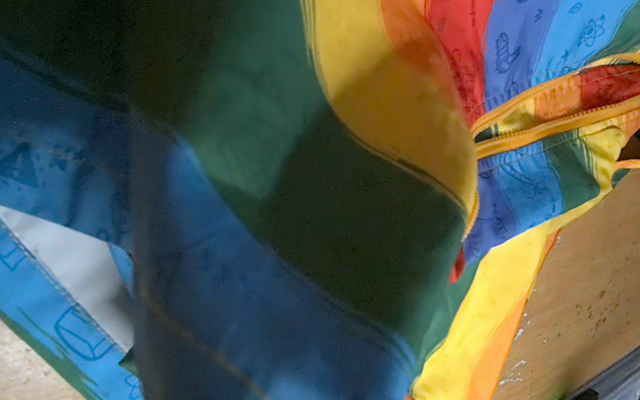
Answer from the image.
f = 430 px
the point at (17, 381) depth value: 6.3 inches
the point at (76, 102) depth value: 5.7 inches
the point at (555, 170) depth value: 11.9 inches
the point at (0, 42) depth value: 5.2 inches
